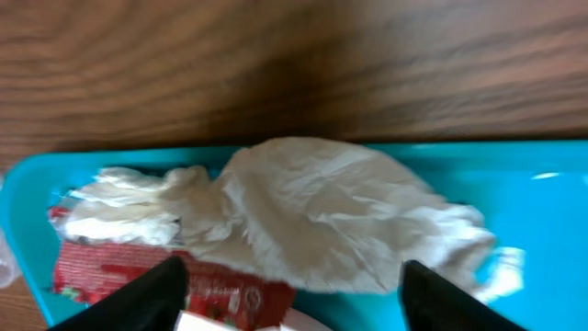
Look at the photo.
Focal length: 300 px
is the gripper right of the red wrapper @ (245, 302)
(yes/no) Yes
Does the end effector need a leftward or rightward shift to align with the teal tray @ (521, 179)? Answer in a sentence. With the gripper as reference, the teal tray @ (521, 179) sits to the right.
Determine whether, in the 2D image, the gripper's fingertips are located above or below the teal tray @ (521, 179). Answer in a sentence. The gripper's fingertips appear below the teal tray @ (521, 179) in the 2D image.
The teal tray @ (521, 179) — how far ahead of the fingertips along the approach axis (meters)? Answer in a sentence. The along-axis distance from the fingertips to the teal tray @ (521, 179) works out to 0.034 meters.
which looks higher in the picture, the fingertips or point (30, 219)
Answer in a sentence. In the picture, point (30, 219) appears higher than the fingertips.
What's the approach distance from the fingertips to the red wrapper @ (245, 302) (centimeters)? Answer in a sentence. The forward offset of the red wrapper @ (245, 302) from the gripper's fingertips along the tool axis is 1.3 centimeters.
